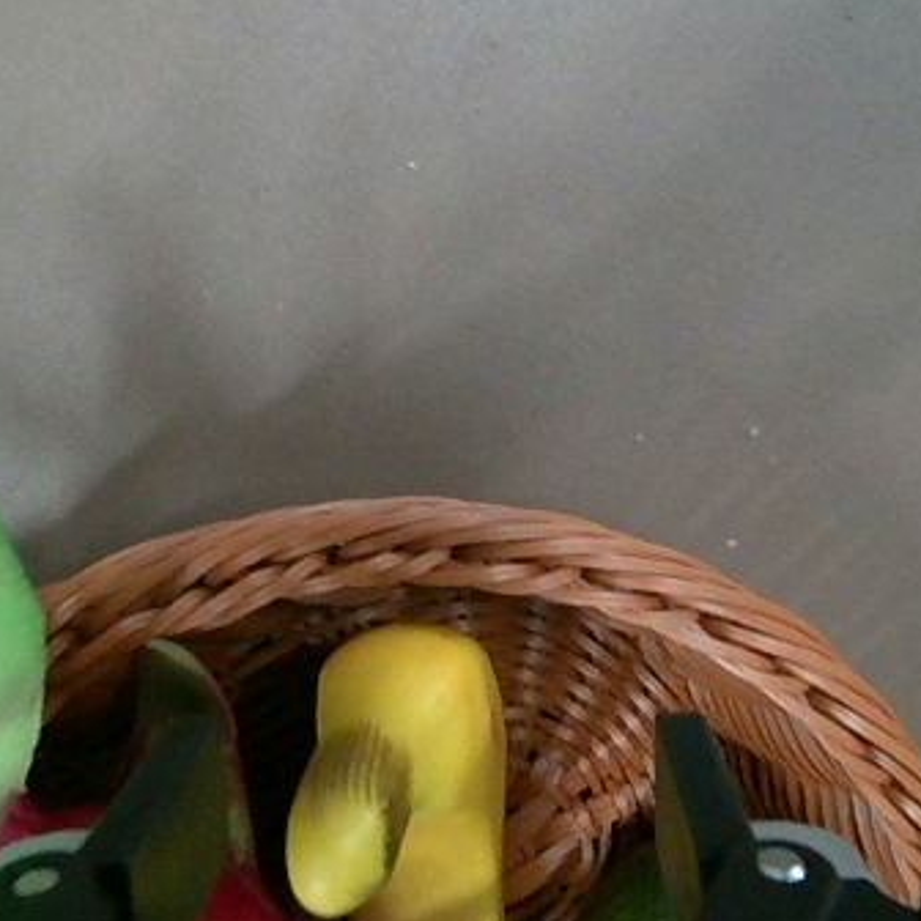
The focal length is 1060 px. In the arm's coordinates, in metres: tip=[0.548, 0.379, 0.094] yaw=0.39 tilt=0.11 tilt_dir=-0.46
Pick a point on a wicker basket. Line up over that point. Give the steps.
Wicker basket: pixel (533, 546)
Where the gripper would land: (435, 680)
Offset right in the picture ≈ 0.018 m
Offset up in the picture ≈ 0.023 m
Picture right, in the arm's axes = (cos(yaw), sin(yaw)) = (cos(0.39), sin(0.39)) = (0.925, 0.380)
Picture up, in the arm's axes = (-sin(yaw), cos(yaw)) = (-0.380, 0.925)
Move = offset right × picture right + offset up × picture up = 0.018 × (0.925, 0.380) + 0.023 × (-0.380, 0.925) = (0.008, 0.028) m
Target = tip + move = (0.548, 0.379) + (0.008, 0.028) = (0.556, 0.407) m
Distance to move = √(0.008² + 0.028²) = 0.029 m
Lined up before the move (within 0.02 m)? 0.029 ≥ 0.02, so no
